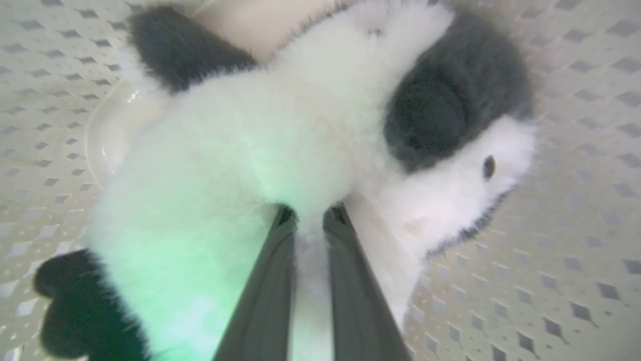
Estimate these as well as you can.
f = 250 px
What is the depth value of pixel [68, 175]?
6.1 inches.
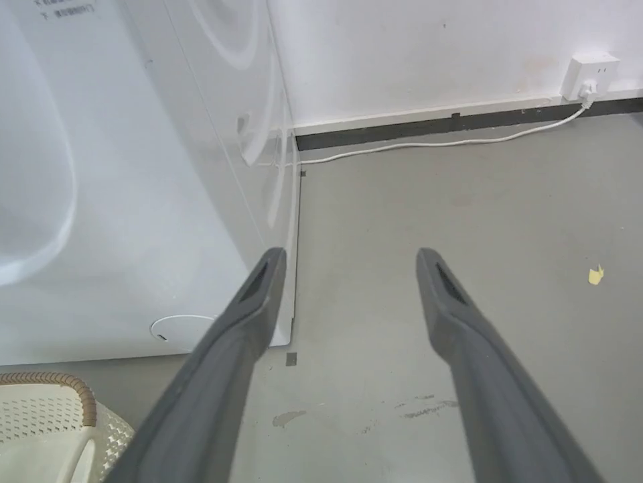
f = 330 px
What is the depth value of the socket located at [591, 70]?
26.3 inches.
